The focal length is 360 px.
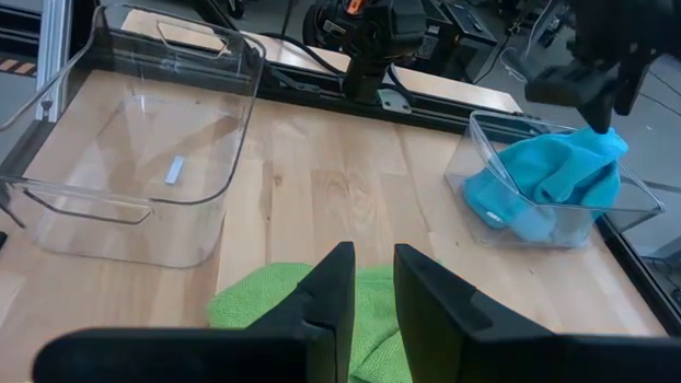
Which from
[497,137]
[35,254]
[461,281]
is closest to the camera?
[461,281]

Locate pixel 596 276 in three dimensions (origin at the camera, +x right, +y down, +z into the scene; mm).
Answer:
(334, 111, 456)

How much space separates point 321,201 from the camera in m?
0.406

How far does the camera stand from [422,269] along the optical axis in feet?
0.276

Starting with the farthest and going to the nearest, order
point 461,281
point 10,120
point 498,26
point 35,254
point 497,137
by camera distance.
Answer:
point 498,26 > point 497,137 > point 10,120 > point 35,254 > point 461,281

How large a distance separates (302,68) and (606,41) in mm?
376

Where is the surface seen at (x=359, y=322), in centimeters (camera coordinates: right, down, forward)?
(1.6, 11.0, 29.8)

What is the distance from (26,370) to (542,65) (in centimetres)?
394.9

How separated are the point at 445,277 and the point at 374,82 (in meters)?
0.467

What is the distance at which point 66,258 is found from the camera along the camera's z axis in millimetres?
287

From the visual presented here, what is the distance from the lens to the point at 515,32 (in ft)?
11.652

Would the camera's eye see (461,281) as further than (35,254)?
No

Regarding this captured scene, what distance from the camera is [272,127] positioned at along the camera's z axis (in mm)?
466

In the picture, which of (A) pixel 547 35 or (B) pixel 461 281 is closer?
(B) pixel 461 281

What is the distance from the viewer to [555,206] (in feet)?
1.333

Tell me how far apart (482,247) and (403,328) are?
37.4cm

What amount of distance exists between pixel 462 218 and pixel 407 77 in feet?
1.054

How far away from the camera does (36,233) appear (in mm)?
269

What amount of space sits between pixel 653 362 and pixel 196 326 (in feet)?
0.996

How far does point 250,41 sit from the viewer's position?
0.420 metres

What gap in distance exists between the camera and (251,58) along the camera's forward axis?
445 millimetres

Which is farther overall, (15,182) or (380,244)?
(380,244)

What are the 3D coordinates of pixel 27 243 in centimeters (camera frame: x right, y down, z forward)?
(-25.4, 4.2, 28.7)
